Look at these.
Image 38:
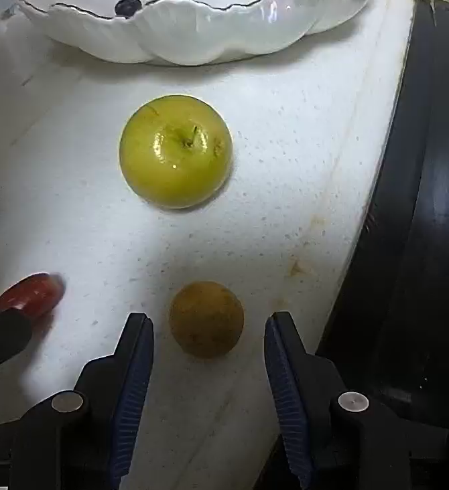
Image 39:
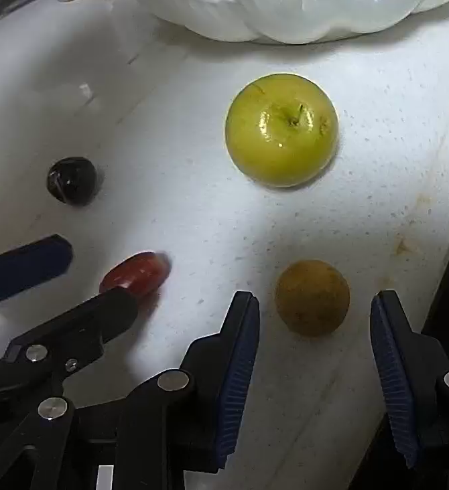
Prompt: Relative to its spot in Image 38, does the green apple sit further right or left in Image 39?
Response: right

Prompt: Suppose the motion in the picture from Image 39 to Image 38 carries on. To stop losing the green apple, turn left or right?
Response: left

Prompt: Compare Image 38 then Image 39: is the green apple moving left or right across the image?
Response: right

